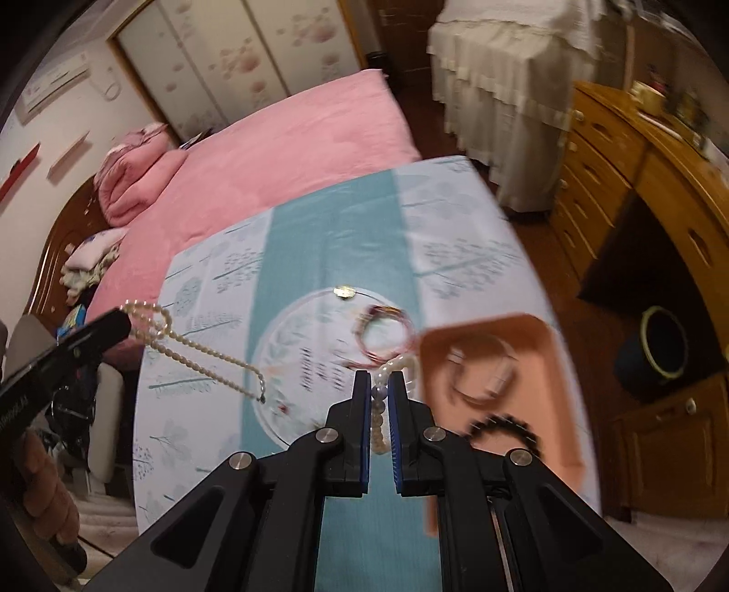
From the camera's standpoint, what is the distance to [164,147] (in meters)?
1.339

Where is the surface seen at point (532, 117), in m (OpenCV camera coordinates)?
(0.548, -0.692, 0.690)

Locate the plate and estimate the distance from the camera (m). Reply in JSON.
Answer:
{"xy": [283, 346], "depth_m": 0.324}

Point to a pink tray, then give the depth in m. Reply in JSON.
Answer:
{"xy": [538, 337], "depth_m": 0.233}

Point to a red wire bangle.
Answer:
[387, 333]

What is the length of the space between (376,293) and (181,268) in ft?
1.476

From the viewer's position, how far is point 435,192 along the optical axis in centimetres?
38.7

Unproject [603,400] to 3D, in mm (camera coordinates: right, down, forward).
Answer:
(791, 303, 704)

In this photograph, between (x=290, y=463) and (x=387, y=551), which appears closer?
(x=290, y=463)

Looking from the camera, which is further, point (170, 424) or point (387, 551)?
point (170, 424)

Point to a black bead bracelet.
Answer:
(506, 428)

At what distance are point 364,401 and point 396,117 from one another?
1047 mm

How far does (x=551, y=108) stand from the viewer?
63.2 cm

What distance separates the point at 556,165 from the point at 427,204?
0.880 metres

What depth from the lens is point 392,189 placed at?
41.4 cm

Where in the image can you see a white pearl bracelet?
(401, 362)

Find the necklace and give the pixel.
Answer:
(199, 349)

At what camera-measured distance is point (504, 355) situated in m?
0.251

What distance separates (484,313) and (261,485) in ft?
0.883

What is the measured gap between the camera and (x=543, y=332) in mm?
222

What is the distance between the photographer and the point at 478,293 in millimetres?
296

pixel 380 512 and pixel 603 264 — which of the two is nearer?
pixel 380 512

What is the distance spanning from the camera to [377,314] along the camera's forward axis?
313mm
